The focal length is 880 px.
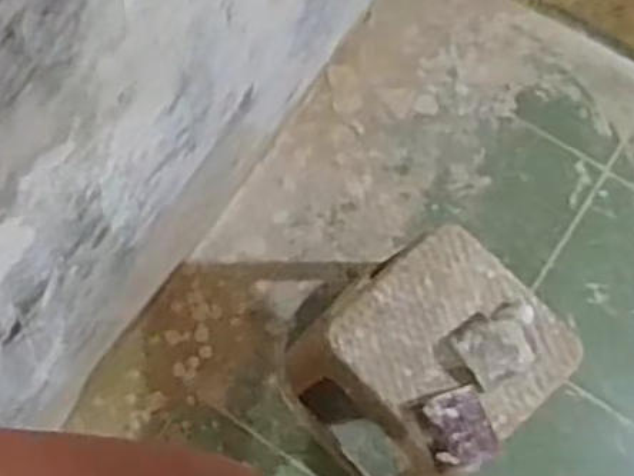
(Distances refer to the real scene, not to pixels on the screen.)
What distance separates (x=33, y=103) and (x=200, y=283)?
104.7 centimetres

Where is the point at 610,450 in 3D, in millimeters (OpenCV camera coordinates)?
(498, 374, 1655)

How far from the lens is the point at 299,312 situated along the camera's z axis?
1.66m

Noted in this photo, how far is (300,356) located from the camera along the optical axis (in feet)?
5.42

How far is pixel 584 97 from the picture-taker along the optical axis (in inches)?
75.30

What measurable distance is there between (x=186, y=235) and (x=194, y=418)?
334mm

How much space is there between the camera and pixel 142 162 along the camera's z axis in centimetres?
102.7

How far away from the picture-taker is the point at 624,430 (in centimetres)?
168.5

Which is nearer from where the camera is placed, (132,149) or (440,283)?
(132,149)

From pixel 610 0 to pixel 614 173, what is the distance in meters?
0.33

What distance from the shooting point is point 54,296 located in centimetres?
100.7

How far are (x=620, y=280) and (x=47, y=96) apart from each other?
1.35 metres

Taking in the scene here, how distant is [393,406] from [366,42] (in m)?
0.89

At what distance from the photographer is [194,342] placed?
1592 millimetres

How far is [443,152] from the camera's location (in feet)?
6.00

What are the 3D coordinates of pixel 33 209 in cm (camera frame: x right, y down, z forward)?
(-25.8, -2.6, 77.5)

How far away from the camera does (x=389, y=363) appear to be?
1.29 metres

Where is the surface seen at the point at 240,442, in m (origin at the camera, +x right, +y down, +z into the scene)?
(-0.138, 0.364, 1.564)

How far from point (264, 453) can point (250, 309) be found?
26.0cm
